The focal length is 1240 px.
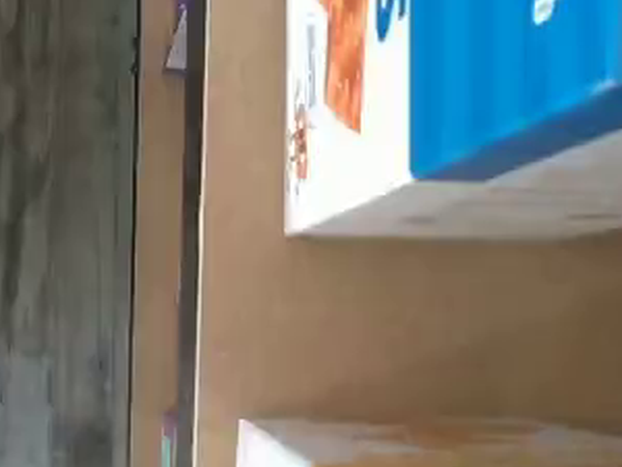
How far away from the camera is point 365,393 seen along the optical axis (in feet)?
1.052

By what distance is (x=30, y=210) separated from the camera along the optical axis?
3.333ft

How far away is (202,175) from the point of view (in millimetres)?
330

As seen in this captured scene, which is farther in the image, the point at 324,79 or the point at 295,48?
the point at 295,48

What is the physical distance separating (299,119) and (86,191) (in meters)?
0.752

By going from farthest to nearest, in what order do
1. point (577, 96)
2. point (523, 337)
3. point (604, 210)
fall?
point (523, 337), point (604, 210), point (577, 96)

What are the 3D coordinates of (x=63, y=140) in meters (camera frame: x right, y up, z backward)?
(-0.202, 0.076, -1.025)

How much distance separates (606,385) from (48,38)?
78.3 centimetres

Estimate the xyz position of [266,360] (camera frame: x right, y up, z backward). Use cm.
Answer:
(-1.1, -3.2, -31.7)

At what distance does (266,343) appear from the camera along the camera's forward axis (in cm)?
31.8

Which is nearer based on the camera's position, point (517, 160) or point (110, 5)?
point (517, 160)

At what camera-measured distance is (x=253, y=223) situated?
32.0cm

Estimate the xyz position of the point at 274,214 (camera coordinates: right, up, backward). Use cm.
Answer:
(-0.9, 0.5, -32.1)

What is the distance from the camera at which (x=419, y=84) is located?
0.616 feet

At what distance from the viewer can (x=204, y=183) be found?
0.320m

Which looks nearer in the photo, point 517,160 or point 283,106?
point 517,160

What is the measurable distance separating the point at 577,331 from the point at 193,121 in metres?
0.124

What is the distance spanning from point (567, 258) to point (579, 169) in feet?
0.516

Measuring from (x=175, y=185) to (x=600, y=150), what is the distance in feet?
2.706

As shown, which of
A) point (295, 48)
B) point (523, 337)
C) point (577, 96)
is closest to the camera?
point (577, 96)

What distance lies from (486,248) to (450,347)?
0.091 feet

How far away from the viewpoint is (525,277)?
0.329 metres

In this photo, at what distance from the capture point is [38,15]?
103.0 cm
